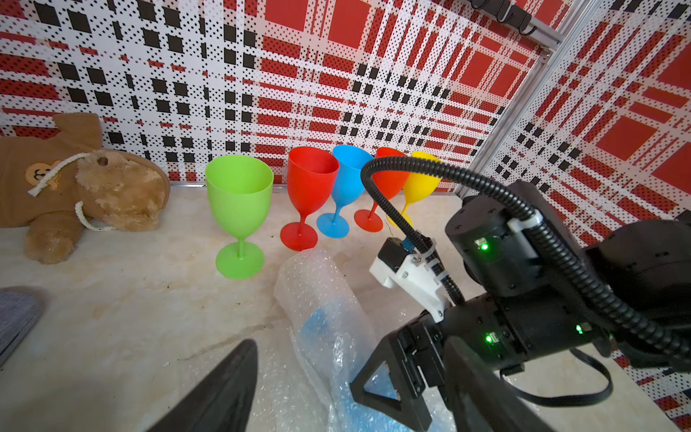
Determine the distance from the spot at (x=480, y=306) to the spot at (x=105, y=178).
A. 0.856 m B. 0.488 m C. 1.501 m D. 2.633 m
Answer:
B. 0.488 m
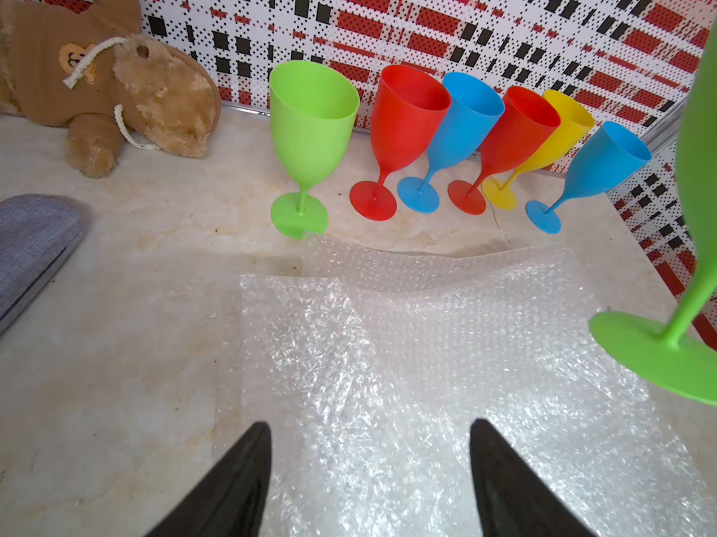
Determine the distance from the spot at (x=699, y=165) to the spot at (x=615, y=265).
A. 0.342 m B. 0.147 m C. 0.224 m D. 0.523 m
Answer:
D. 0.523 m
